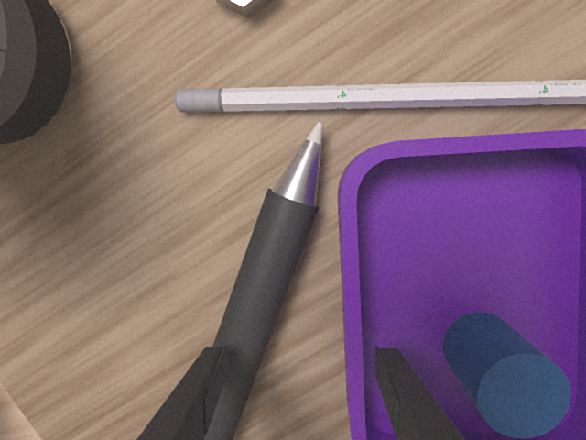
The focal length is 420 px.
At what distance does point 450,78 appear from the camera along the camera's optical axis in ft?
0.42

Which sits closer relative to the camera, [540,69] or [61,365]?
[540,69]

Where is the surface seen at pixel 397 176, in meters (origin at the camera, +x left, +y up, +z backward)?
(-0.033, 0.014, -0.131)

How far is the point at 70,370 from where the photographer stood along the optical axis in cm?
15.0

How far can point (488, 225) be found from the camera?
13.1 centimetres

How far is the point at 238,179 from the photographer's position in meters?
0.14

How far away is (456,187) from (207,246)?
0.08 metres

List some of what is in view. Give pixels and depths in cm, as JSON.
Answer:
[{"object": "cylinder", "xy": [506, 376], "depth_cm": 10.6}, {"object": "pencil", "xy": [383, 96], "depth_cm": 12.5}, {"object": "tray", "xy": [462, 263], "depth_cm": 13.3}, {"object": "marker", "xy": [265, 280], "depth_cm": 12.4}]

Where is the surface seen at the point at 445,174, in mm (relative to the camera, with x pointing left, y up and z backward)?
(-47, 14, -130)

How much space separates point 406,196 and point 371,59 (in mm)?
44

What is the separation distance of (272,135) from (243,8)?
0.04 metres

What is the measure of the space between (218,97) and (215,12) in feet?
0.09

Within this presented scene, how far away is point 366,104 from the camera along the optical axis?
127mm

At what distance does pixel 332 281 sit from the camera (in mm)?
140

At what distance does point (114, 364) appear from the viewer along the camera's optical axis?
14.9 cm

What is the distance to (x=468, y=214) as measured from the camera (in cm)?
13.1
